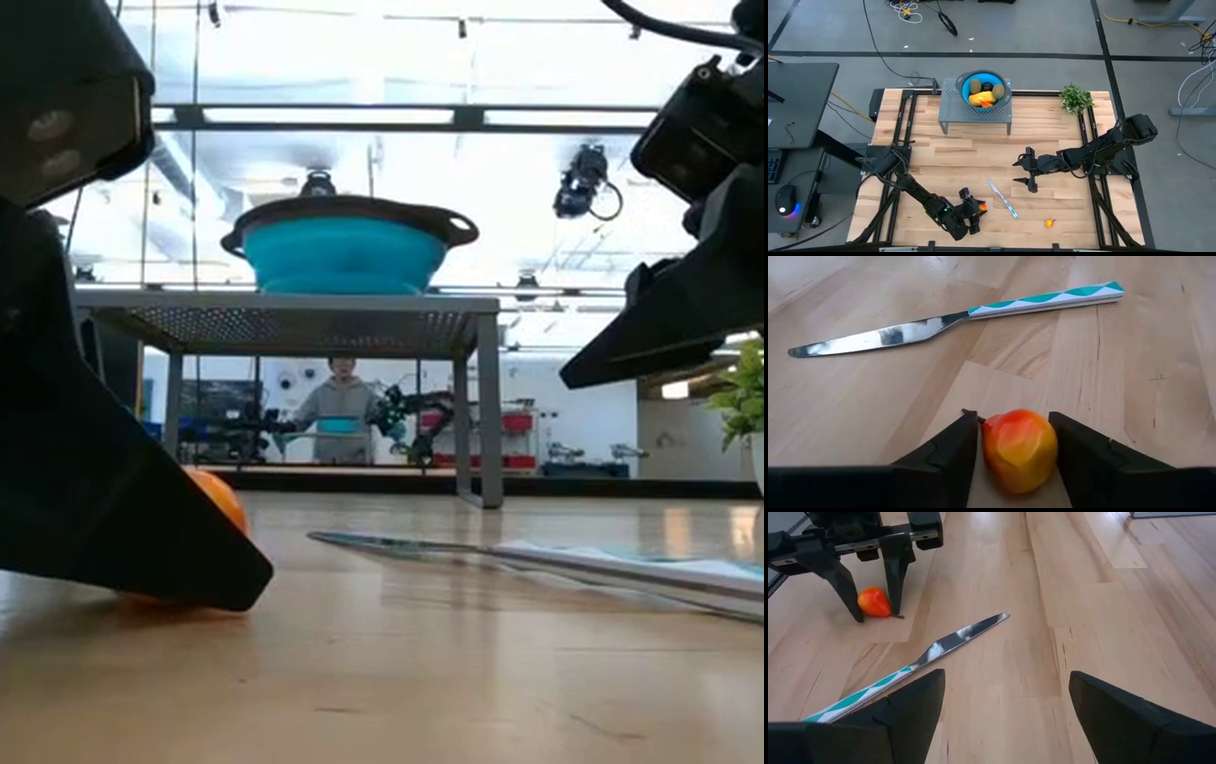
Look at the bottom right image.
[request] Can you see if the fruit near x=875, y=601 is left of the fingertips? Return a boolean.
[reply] true
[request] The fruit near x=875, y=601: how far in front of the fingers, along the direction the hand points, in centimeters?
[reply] 14.2 cm
